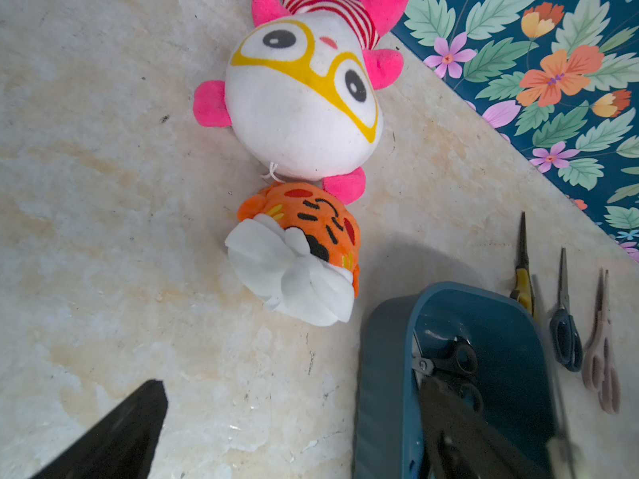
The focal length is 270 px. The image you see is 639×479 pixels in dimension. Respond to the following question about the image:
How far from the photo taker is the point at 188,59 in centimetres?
21.7

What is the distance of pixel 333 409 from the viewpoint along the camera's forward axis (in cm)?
21.5

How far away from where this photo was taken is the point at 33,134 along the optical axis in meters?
0.157

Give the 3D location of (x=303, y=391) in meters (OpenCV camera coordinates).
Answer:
(-0.013, 0.111, 0.207)

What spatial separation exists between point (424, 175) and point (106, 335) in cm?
33.2

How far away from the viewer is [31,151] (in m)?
0.154

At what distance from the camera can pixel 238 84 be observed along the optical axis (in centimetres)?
17.3

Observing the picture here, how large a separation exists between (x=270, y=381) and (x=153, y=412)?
125mm

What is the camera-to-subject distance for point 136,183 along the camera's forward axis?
0.179 meters

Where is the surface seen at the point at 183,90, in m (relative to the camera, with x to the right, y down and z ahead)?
(-0.111, -0.113, 0.209)

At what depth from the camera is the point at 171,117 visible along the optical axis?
7.89 inches

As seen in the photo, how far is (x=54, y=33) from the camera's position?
0.570ft

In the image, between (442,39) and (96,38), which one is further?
(442,39)

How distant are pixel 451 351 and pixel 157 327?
10.01 inches

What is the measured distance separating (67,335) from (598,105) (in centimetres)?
61.4

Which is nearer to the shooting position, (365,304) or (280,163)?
(280,163)
